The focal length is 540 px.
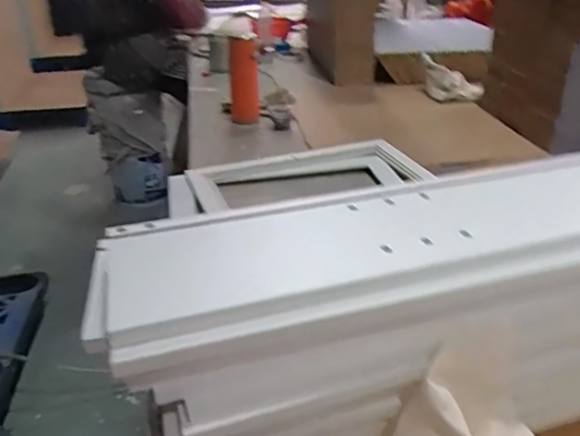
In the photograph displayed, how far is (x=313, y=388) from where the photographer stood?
362 millimetres

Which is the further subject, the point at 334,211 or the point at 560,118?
the point at 560,118

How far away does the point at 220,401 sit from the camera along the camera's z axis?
35.7cm

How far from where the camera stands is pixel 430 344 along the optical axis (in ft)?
1.222

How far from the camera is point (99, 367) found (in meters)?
1.576

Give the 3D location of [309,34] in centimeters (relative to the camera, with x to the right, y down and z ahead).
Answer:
(7.4, -68.4, 202.0)

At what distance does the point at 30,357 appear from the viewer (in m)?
1.587

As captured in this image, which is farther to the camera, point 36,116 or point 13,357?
point 36,116

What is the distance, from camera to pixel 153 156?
226.7cm

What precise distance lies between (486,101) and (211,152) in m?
0.740

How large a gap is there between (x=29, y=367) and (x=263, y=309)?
1.455 metres

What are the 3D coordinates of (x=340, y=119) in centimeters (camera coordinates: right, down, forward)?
(13.8, -26.5, 145.4)

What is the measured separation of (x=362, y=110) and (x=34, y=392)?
1.186 m

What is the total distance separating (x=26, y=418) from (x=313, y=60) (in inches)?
52.41

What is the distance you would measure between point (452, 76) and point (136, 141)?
1.229 metres

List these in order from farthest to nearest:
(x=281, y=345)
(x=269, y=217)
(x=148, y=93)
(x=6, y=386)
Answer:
(x=148, y=93)
(x=6, y=386)
(x=269, y=217)
(x=281, y=345)

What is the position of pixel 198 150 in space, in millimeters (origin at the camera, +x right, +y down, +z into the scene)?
(-193, -144, 1166)

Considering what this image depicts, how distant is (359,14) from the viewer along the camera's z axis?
1.492 meters

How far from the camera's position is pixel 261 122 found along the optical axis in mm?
1290

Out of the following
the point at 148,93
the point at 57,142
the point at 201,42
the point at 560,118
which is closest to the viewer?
the point at 560,118

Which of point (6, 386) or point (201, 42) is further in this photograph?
point (201, 42)

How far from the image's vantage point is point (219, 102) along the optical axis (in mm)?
1449

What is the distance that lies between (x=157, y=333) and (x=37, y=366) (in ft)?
4.671
